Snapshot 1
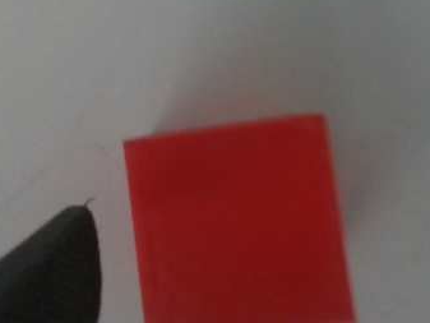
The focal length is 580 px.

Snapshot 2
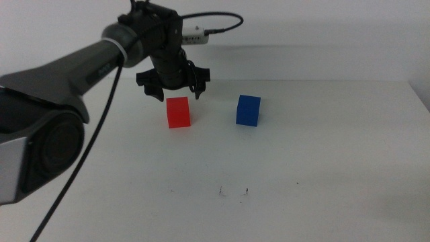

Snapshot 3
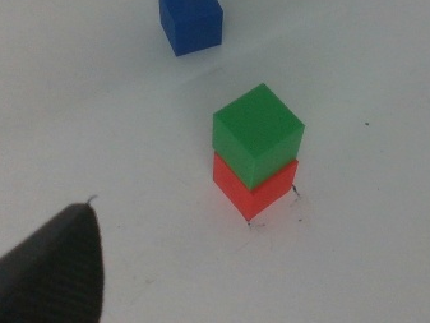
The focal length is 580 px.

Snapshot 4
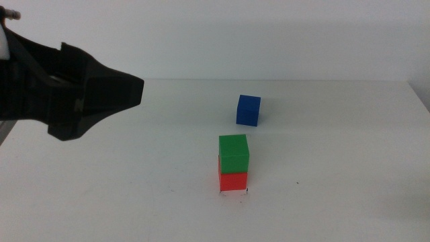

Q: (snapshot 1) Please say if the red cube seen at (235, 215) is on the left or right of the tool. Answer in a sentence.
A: Measured against the claw, the red cube seen at (235, 215) lies left.
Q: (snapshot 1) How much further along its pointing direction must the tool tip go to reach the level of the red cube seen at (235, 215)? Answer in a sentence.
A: Counting only the direction the gripper points, the red cube seen at (235, 215) is ahead of the jaw tips by 25 mm.
